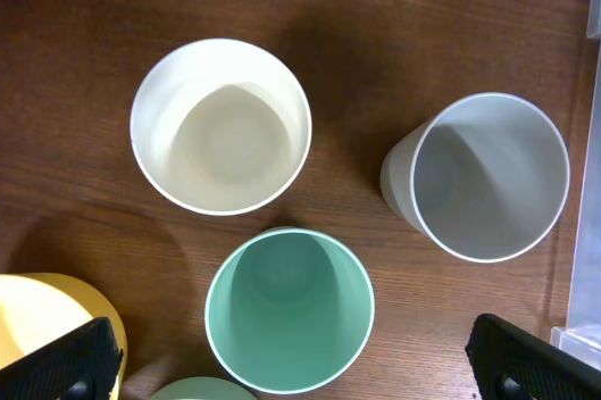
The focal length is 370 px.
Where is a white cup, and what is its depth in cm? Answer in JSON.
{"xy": [474, 177], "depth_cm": 23.4}
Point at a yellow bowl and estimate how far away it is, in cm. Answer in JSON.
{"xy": [2, 313], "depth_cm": 23.9}
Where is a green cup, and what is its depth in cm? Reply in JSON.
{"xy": [290, 302], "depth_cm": 24.8}
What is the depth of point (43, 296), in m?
0.238
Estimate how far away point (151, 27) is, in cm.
23.5
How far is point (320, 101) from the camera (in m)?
0.244
